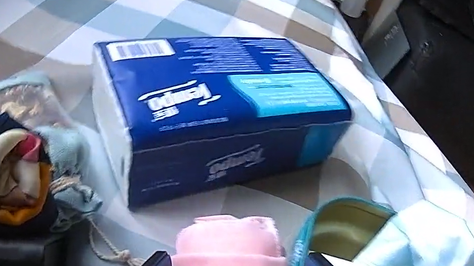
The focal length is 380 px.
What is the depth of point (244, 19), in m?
0.421
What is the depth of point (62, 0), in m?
0.347
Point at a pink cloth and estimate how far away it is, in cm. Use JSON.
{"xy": [230, 255], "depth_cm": 17.0}
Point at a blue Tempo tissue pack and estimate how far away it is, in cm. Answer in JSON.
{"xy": [191, 113], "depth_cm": 20.0}
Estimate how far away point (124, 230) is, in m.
0.207
